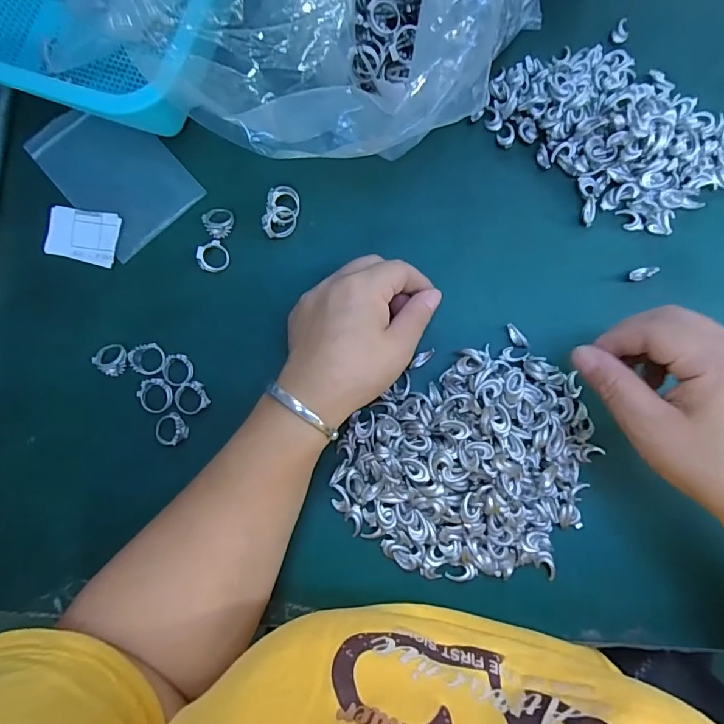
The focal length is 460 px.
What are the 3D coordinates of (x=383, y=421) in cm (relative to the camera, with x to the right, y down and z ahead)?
(1.4, 4.0, 30.6)

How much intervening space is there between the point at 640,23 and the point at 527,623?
0.436 m

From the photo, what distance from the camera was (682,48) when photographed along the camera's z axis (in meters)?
0.345

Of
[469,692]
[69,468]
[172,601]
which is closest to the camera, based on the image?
[469,692]

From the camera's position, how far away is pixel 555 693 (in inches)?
8.02

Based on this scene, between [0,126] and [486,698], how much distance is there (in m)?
0.467

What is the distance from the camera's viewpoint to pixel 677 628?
288 mm

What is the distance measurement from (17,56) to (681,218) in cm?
48.2

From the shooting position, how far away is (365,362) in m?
0.255

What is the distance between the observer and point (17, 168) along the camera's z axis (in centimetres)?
33.7

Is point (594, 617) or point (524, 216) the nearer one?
point (594, 617)

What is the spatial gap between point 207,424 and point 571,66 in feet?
1.194

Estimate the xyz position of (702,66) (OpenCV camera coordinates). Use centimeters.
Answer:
(25.2, -21.9, 34.1)

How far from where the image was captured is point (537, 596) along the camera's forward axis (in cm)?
29.5

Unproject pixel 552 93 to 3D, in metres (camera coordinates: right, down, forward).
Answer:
(0.134, -0.188, 0.323)

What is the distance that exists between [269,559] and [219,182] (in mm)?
261

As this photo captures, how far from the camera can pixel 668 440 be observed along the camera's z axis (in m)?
0.225

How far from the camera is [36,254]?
333mm

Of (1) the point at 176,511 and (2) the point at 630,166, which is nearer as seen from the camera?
(1) the point at 176,511

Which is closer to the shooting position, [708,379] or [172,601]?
[708,379]

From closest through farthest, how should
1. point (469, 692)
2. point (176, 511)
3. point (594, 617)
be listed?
1. point (469, 692)
2. point (176, 511)
3. point (594, 617)

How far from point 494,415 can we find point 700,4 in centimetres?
36.4

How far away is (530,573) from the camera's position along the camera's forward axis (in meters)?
0.297
